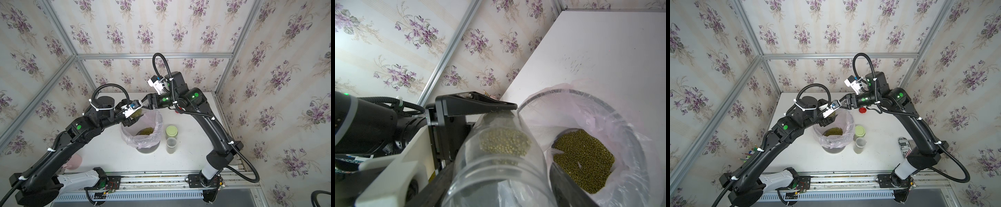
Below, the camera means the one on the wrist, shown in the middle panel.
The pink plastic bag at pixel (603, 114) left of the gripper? no
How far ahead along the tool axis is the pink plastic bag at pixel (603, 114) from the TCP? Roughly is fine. Estimated 0.10 metres.
